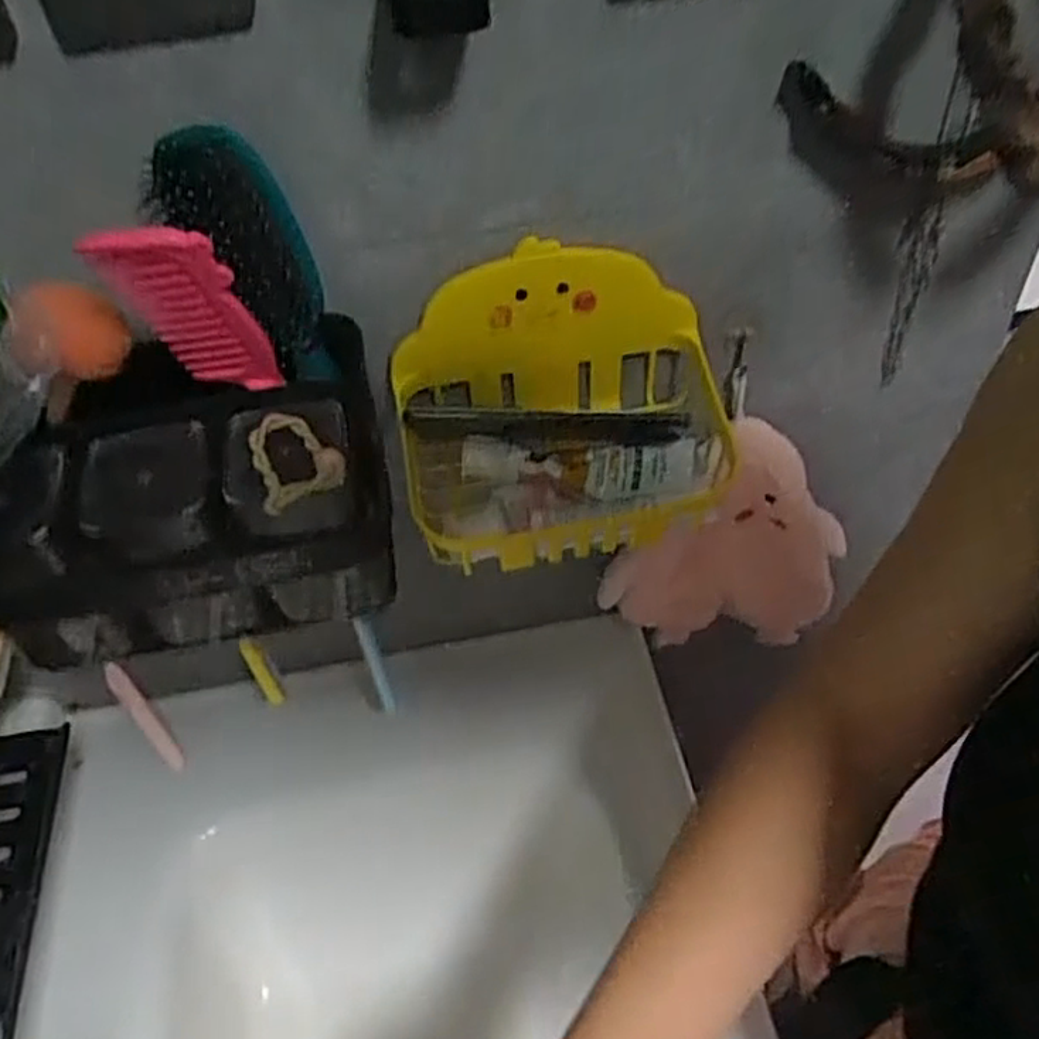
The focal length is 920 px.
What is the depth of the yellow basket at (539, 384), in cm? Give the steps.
Opposite edges: (393, 405), (724, 405)
Actual size: about 19.4 cm
Size in the image = 724 - 393 = 331 px
Distance = focal length * actual size / size in the image = 920 * 19.4 / 331 = 53.9 cm
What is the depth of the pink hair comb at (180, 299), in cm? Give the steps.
Opposite edges: (128, 227), (277, 388)
Actual size: about 10.4 cm
Size in the image = sqrt((277 - 128)^2 + (388 - 227)^2) = 219 px
Distance = focal length * actual size / size in the image = 920 * 10.4 / 219 = 43.7 cm
